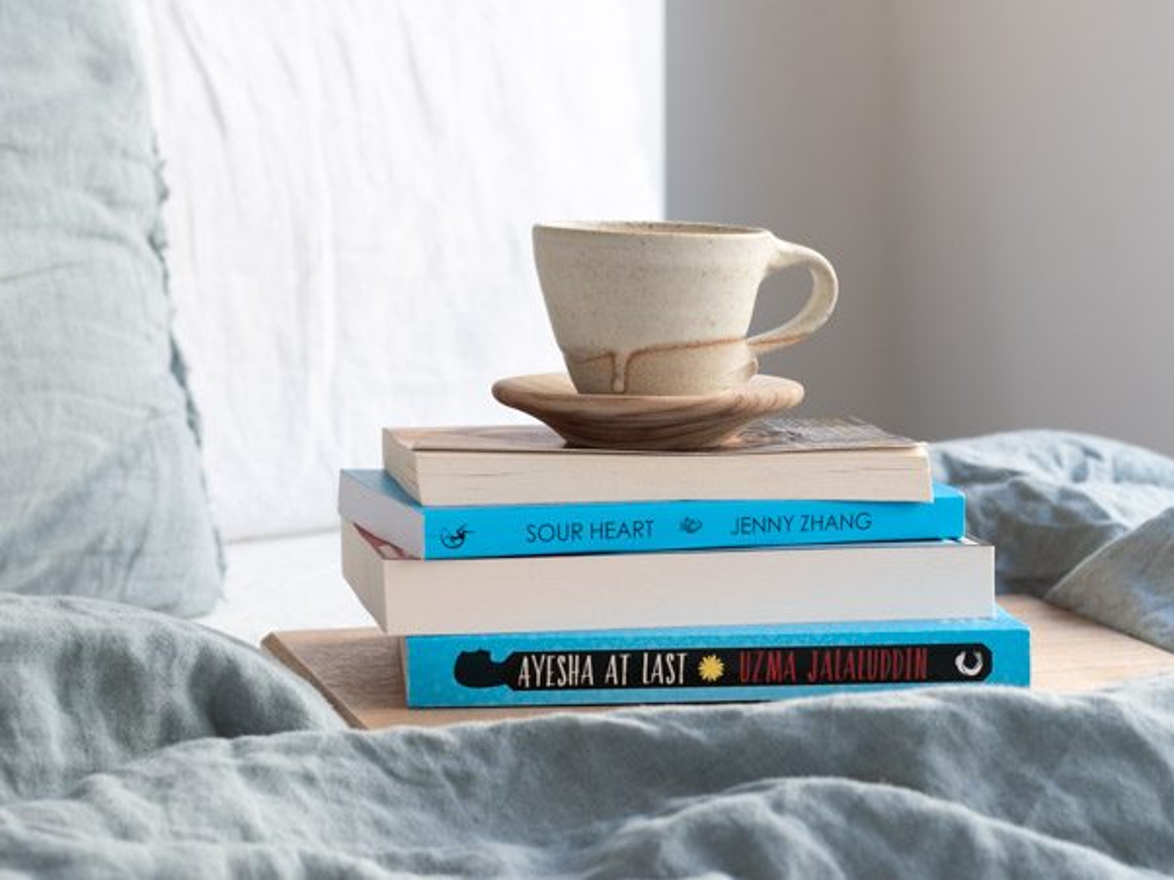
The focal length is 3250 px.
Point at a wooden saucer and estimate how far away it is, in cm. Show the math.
Pixel: (646, 410)
Edge pixels: (494, 395), (790, 406)
Size in the image = sqrt((790 - 494)^2 + (406 - 395)^2) = 296 px
True size ≈ 9.7 cm
Distance from the camera = focal length * true size / size in the image = 3250 * 9.7 / 296 = 106.5 cm
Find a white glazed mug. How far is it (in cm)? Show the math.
Pixel: (669, 301)
Edge pixels: (545, 297), (833, 305)
Size in the image = sqrt((833 - 545)^2 + (305 - 297)^2) = 288 px
True size ≈ 9.5 cm
Distance from the camera = focal length * true size / size in the image = 3250 * 9.5 / 288 = 107.2 cm
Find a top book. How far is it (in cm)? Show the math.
Pixel: (658, 473)
Edge pixels: (385, 465), (927, 465)
Size in the image = 927 - 385 = 542 px
True size ≈ 17.6 cm
Distance from the camera = focal length * true size / size in the image = 3250 * 17.6 / 542 = 105.5 cm
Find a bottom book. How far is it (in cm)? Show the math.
Pixel: (712, 662)
Edge pixels: (408, 674), (1028, 650)
Size in the image = sqrt((1028 - 408)^2 + (674 - 650)^2) = 620 px
True size ≈ 20.1 cm
Distance from the camera = focal length * true size / size in the image = 3250 * 20.1 / 620 = 105.4 cm
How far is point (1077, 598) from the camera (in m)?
1.25
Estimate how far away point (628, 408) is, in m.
1.05
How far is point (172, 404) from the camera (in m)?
1.40
